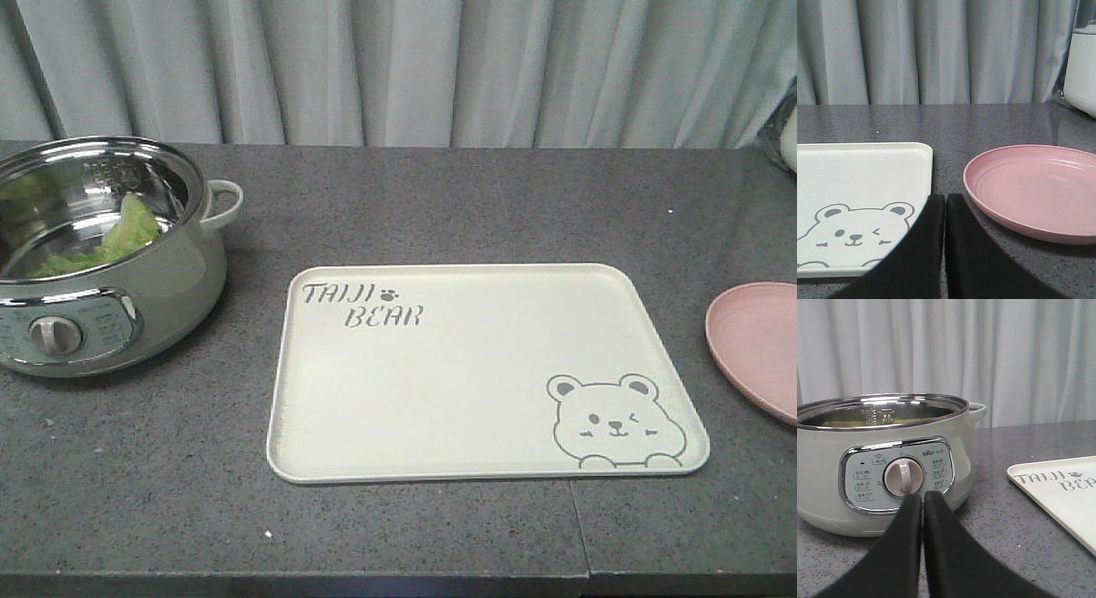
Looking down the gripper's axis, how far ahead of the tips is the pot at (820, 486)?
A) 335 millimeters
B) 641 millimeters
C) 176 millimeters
C) 176 millimeters
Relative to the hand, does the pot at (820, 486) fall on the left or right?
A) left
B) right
A) left
